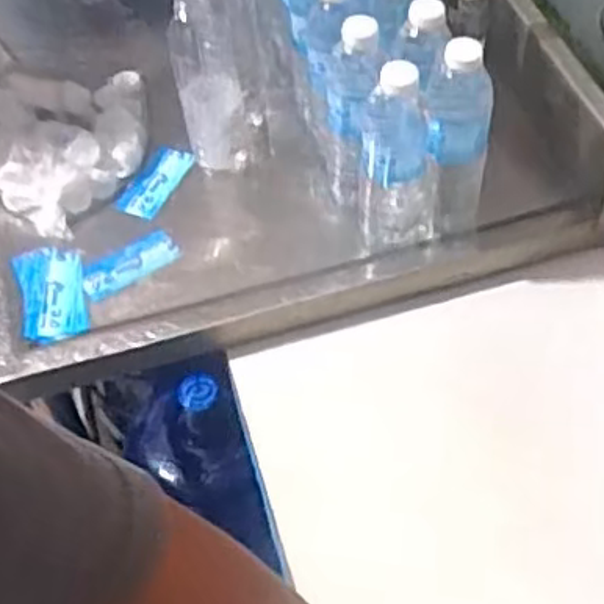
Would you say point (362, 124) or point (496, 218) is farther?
point (496, 218)

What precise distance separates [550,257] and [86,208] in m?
0.47

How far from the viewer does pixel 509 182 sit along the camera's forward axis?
962 millimetres

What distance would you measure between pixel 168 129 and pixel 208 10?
0.24 meters

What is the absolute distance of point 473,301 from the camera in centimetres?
91.8

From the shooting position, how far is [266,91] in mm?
1029

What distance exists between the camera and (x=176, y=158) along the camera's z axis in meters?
0.97

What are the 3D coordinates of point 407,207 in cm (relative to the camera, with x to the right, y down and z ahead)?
(10.2, -9.1, 89.6)

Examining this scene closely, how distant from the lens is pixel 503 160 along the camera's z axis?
97.5cm

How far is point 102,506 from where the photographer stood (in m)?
0.36

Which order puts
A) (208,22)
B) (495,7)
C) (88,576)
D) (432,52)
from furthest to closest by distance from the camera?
(495,7) → (208,22) → (432,52) → (88,576)

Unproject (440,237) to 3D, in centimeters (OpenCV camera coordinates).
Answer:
(13.7, -6.4, 91.6)

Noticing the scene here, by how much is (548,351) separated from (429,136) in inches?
9.62

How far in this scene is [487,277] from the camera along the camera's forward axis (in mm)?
923

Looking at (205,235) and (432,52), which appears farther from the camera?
(205,235)

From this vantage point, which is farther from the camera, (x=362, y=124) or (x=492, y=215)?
(x=492, y=215)

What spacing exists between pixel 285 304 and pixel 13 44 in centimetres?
53.3

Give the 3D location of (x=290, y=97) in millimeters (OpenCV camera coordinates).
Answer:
(-13, -223, 1018)

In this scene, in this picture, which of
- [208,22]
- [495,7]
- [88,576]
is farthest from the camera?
[495,7]

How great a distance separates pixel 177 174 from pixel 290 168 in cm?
11.8

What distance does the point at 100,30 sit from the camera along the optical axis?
3.717 ft

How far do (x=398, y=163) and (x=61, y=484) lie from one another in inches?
20.32

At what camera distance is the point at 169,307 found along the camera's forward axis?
2.866 ft
